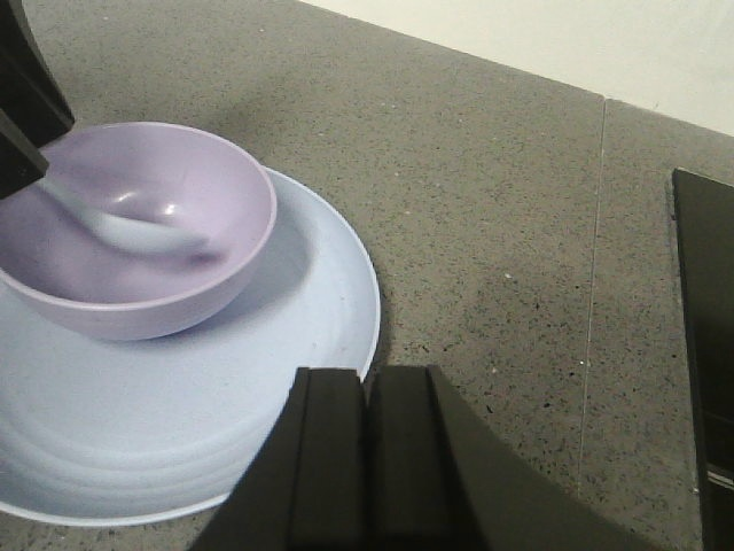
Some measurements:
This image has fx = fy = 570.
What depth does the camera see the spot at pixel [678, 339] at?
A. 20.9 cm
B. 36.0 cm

B. 36.0 cm

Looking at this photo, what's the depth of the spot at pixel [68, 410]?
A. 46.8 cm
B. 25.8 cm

B. 25.8 cm

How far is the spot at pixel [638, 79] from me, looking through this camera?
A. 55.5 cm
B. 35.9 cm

A. 55.5 cm

